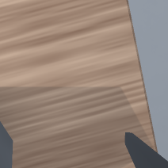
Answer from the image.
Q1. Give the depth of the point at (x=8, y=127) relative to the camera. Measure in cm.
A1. 29.2 centimetres.

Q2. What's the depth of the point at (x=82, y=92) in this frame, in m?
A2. 0.295 metres.

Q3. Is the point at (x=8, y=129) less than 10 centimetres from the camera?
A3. No.

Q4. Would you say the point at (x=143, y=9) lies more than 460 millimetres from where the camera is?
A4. Yes.

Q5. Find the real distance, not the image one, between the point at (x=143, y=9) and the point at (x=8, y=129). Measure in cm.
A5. 80.5 centimetres.

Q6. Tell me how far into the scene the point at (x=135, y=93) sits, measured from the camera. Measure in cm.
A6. 30.4 centimetres.

